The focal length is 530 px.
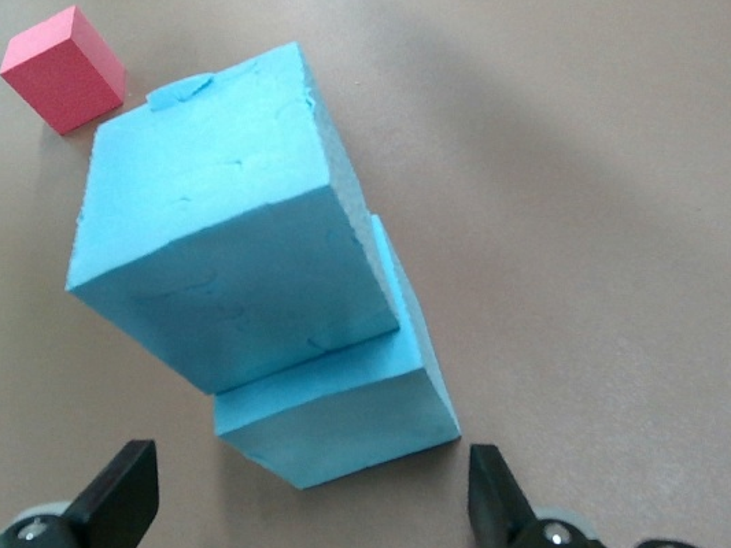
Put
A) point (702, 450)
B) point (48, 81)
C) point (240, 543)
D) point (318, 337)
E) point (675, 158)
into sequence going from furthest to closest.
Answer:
point (48, 81)
point (675, 158)
point (240, 543)
point (702, 450)
point (318, 337)

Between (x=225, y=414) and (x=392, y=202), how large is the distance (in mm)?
145

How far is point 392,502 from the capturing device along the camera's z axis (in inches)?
7.28

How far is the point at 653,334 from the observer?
0.19m

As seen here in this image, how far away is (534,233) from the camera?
228 mm

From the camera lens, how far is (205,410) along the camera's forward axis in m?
0.23

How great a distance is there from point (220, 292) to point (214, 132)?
1.51 inches

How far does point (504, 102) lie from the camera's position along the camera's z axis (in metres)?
0.28

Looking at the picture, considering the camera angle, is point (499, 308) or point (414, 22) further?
point (414, 22)

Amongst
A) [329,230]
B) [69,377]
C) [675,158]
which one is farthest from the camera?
[69,377]

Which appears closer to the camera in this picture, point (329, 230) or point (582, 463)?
point (329, 230)

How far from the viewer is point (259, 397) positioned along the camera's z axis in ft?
0.50

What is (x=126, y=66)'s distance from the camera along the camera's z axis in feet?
1.48

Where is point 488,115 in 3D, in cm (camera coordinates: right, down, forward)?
(6.4, -8.3, 27.6)

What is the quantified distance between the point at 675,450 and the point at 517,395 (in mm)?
50

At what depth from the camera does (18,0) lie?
66.8cm

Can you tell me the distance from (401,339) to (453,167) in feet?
0.46

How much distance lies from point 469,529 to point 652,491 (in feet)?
0.19

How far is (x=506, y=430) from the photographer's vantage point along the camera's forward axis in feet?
0.61

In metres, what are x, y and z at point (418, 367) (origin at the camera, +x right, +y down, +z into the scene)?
(0.014, 0.025, 0.145)

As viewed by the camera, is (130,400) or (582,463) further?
(130,400)

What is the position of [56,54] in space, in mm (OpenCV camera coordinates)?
(-225, -160, 374)

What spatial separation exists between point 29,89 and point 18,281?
0.16 metres
